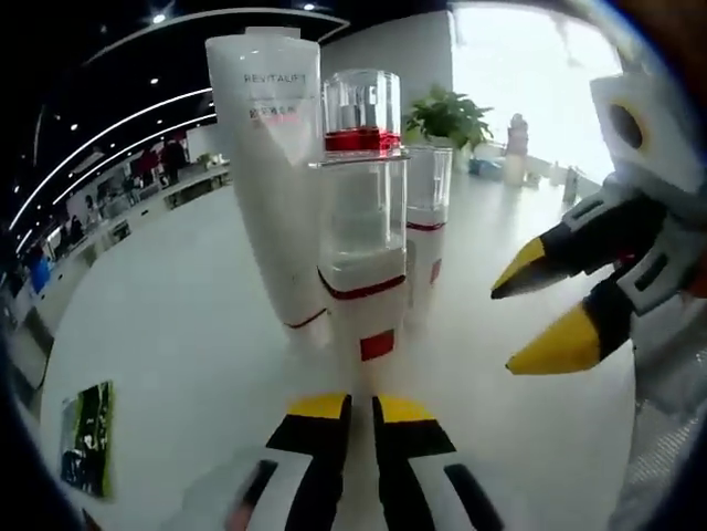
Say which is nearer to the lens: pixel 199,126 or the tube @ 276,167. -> The tube @ 276,167
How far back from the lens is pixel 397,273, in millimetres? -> 77 mm
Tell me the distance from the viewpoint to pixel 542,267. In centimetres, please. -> 10.9 cm
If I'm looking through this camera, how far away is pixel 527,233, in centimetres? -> 30.3 cm
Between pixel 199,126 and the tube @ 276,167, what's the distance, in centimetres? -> 559.3 cm
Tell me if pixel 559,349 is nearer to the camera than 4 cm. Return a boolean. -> False
